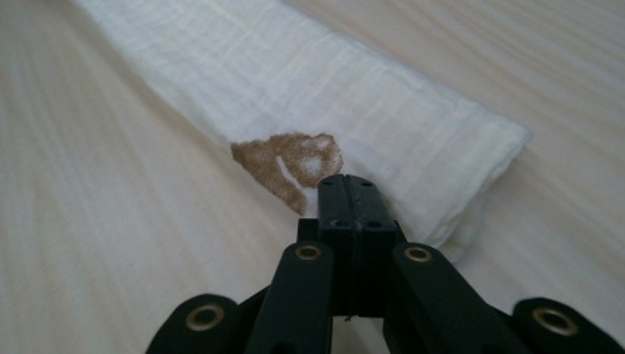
### Less than 200 mm from the camera: is that where pixel [207, 140] is?
Yes

### Between pixel [18, 297] and pixel [400, 201], what's the distance? Use millimeters.
About 136 mm, straight-line.

### Determine whether pixel [441, 167] is positioned at a distance of less than 60 mm from the camera.
No

### Identify the one closer to the camera: pixel [435, 216] or pixel [18, 297].
I'd say pixel [435, 216].

### Along the viewing direction, how far away is pixel [285, 93]? Use millimeters.
Looks like 135 mm.

